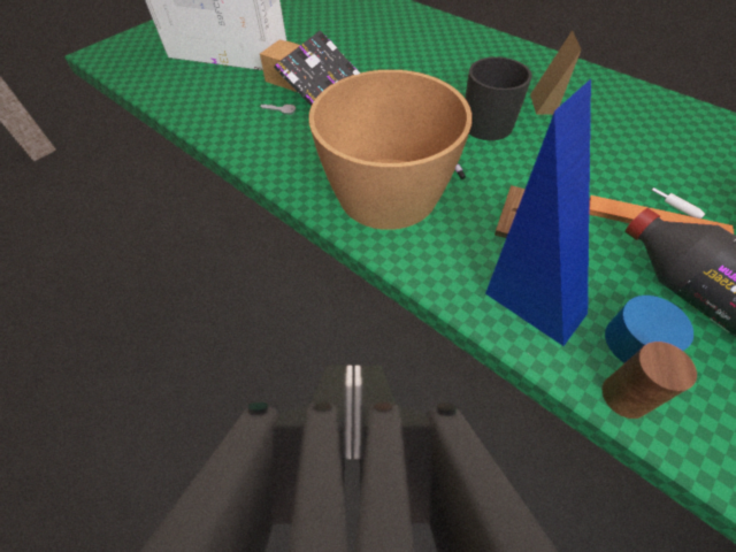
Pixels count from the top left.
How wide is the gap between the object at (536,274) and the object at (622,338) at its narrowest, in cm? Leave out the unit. 1.9
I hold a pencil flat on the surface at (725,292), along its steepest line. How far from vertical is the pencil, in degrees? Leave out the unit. 25
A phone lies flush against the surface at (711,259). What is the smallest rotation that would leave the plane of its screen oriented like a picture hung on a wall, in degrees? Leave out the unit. 52
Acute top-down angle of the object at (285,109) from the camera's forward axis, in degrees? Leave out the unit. 74
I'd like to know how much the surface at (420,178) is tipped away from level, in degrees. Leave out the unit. 83
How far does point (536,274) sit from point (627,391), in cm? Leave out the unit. 10.9
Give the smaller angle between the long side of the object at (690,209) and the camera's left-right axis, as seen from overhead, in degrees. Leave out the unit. 50
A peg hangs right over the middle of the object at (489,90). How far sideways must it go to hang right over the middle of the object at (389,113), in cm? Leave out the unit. 18.6
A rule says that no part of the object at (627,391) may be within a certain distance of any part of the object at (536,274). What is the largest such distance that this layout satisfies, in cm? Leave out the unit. 4.1
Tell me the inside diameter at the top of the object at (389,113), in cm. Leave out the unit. 14.7
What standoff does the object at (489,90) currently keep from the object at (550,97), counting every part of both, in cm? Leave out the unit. 3.9
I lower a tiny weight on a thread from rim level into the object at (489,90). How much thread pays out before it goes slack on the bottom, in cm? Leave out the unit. 7.0
